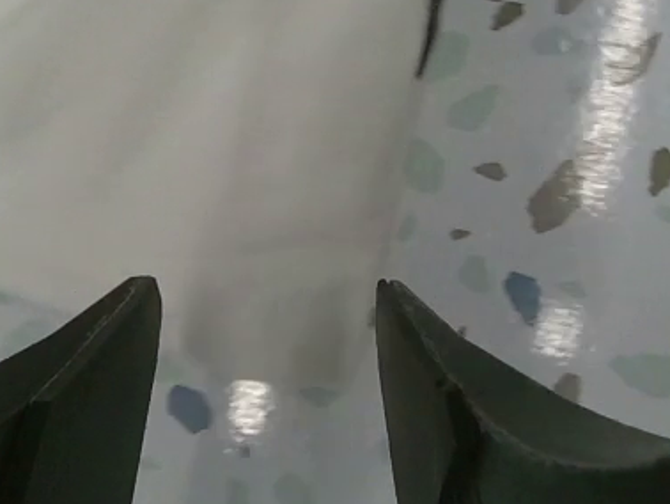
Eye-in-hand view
Along the line the hand is pointing, how far ahead of the fingertips does the white cloth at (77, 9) lie? -> Around 95 millimetres to go.
How far do the fingertips need to slide left or right to match up with the white cloth? -> Best guess: 59 millimetres to the left.
